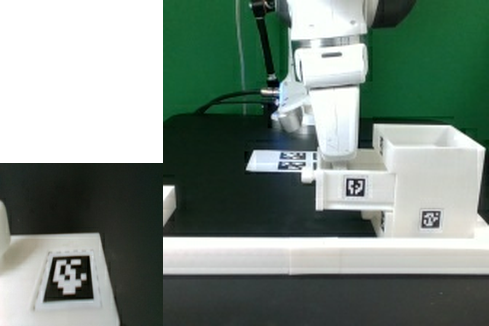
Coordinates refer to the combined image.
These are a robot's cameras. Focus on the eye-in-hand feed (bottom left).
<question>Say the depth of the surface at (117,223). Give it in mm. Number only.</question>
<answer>123</answer>
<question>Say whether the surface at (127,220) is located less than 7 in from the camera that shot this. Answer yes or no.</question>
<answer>Yes</answer>
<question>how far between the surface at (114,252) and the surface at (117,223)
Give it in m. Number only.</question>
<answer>0.019</answer>
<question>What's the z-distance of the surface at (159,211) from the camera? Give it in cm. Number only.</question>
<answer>12.0</answer>
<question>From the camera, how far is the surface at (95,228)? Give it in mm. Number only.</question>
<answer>124</answer>
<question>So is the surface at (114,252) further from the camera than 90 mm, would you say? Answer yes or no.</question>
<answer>Yes</answer>
